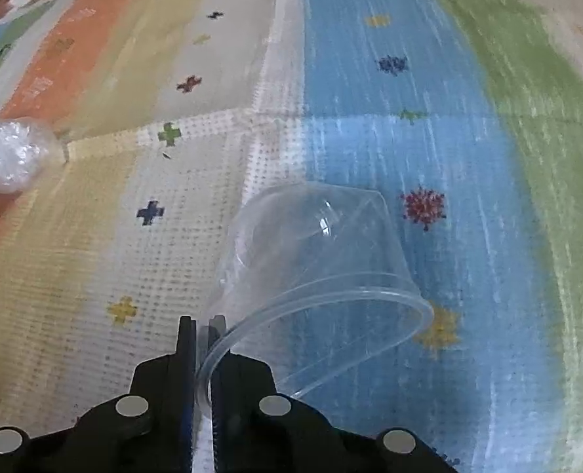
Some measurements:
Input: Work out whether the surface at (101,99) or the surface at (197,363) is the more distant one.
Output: The surface at (101,99) is more distant.
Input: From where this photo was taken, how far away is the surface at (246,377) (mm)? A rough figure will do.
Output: About 95 mm.
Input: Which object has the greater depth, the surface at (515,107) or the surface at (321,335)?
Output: The surface at (515,107) is further.
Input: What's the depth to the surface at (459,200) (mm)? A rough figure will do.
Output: Around 184 mm.
